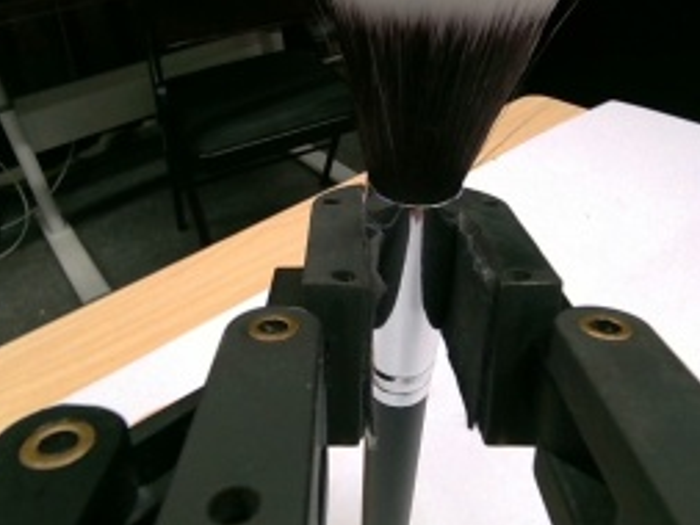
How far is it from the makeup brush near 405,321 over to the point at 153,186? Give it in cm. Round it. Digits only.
188

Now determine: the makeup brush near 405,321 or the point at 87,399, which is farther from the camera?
point at 87,399

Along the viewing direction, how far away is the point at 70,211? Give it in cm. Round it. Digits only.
178

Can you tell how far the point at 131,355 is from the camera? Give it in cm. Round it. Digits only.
41

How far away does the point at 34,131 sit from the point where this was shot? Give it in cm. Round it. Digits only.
149

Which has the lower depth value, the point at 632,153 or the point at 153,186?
point at 632,153

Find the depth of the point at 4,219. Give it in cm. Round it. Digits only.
175

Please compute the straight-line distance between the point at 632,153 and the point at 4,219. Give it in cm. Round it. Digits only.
175

